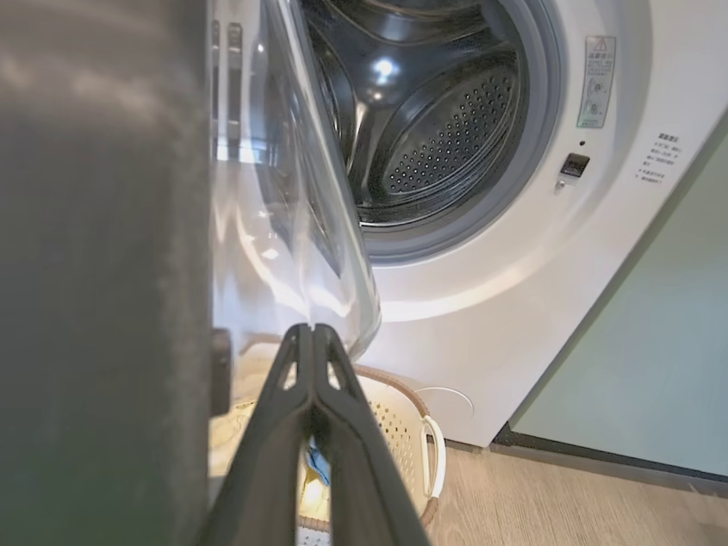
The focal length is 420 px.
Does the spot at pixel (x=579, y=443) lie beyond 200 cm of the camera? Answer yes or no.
no
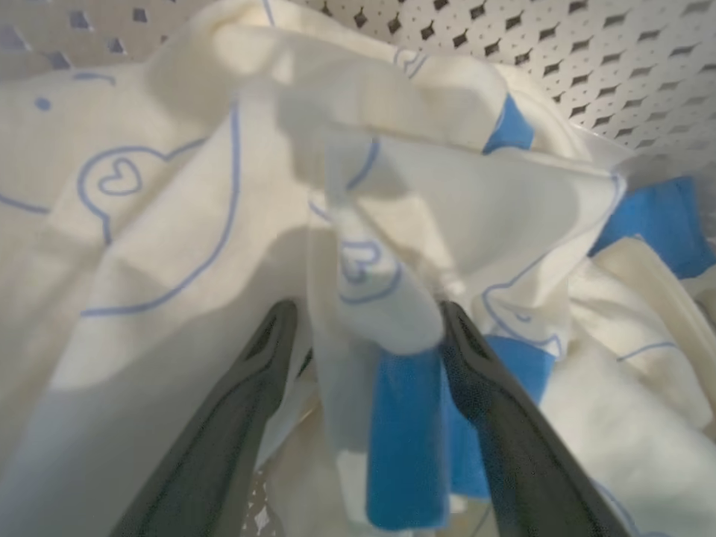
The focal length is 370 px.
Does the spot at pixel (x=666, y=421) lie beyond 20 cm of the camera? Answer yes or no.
no
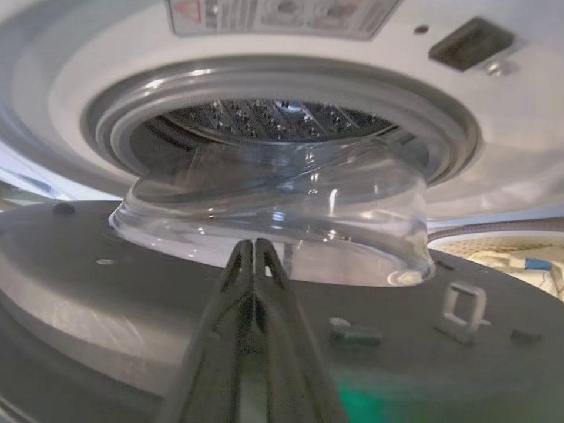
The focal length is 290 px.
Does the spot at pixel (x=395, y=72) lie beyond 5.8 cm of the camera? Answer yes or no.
yes
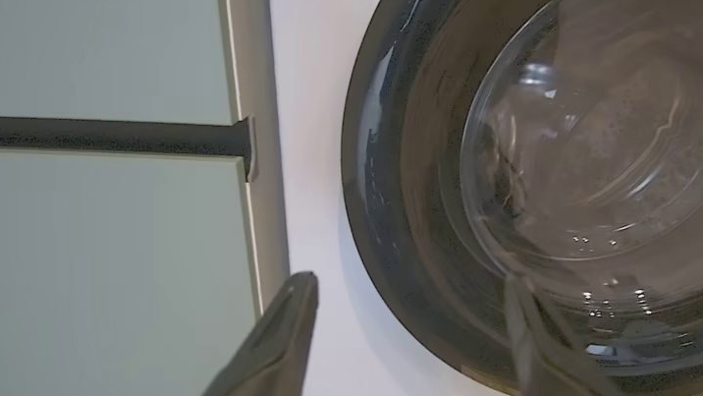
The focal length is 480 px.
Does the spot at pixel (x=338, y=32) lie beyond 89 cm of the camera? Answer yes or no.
no
